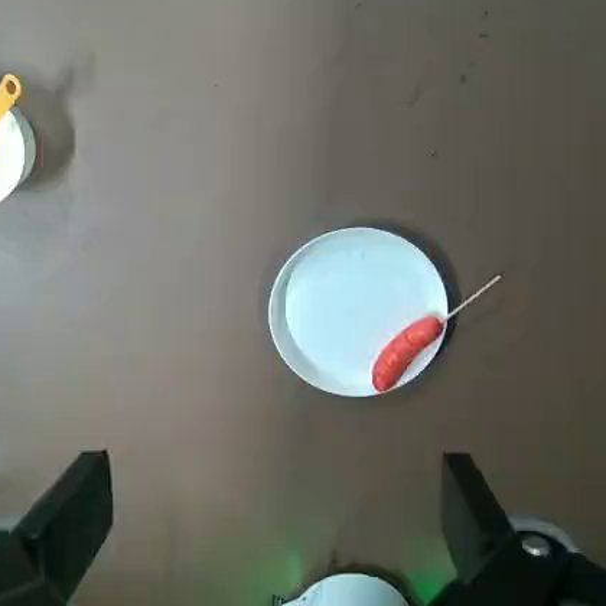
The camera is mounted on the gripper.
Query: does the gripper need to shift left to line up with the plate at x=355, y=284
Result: No.
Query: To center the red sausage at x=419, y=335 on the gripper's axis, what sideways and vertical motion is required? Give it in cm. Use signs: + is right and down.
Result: [11.8, 6.8]
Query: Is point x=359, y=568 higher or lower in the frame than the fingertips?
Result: Lower.
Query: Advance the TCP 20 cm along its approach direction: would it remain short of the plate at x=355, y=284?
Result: Yes.
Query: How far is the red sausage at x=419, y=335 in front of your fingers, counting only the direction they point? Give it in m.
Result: 0.412
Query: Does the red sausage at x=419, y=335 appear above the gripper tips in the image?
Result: Yes.
